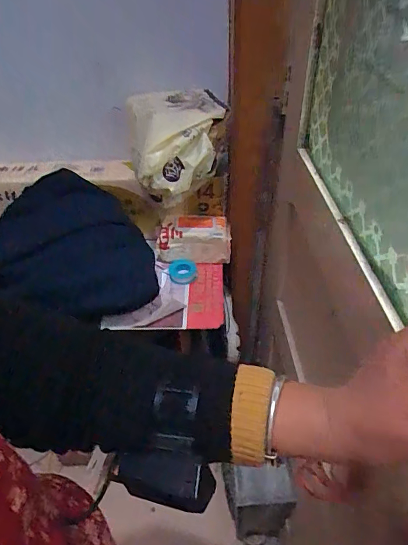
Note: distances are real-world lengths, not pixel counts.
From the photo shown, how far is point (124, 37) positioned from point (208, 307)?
63.4 centimetres

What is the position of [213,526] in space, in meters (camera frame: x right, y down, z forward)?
(0.027, 0.713, 1.133)

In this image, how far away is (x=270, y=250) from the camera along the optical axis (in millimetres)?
1053

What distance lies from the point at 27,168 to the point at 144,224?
299 millimetres

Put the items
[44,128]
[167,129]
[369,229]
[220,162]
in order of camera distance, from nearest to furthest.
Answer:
[369,229] → [167,129] → [220,162] → [44,128]

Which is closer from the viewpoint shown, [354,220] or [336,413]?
[336,413]

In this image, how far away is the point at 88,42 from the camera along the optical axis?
94.8 cm

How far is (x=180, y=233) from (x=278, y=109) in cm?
32.6

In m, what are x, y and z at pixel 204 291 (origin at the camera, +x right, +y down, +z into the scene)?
(0.002, 0.043, 0.908)

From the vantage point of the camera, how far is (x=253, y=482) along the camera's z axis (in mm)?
902

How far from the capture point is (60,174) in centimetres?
90.2

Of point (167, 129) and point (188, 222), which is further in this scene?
point (188, 222)

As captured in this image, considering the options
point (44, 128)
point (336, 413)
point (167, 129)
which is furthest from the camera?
point (44, 128)

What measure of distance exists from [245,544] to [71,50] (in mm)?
1356

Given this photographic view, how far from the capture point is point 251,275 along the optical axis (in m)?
1.09

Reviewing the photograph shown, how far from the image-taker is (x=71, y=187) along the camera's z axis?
35.13 inches

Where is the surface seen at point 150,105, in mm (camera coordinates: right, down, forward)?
(-103, -323, 782)

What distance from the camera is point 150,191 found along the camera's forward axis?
0.83m

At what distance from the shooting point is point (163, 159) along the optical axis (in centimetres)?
77.6

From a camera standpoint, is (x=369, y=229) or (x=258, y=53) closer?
(x=369, y=229)

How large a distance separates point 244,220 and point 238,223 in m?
0.02

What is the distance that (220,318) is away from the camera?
2.807 feet

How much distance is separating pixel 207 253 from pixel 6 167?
0.50 m
